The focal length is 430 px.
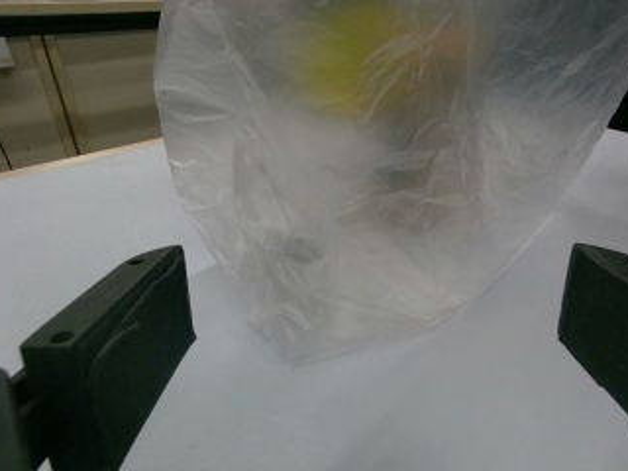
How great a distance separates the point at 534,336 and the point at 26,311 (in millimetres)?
284

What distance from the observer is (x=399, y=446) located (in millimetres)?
174

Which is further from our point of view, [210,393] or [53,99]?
[53,99]

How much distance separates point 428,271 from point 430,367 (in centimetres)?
7.2

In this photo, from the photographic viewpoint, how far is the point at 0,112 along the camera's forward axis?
1322mm

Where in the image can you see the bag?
(369, 167)

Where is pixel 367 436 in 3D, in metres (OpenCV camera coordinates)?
(0.023, 0.085, 0.178)

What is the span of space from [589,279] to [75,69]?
5.369 ft

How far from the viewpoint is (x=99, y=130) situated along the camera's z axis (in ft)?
4.971

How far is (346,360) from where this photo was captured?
212mm

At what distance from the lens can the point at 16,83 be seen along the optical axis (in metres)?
1.314

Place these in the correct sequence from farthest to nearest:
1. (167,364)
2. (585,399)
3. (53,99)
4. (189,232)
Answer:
(53,99) > (189,232) > (585,399) > (167,364)

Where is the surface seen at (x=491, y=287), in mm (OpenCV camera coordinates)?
(109, 32, 257)

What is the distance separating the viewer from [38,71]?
1335mm

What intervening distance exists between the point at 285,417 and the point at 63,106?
1548 mm

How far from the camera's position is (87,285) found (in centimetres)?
26.8

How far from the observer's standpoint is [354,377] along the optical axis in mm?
203

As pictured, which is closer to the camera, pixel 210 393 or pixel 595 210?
pixel 210 393
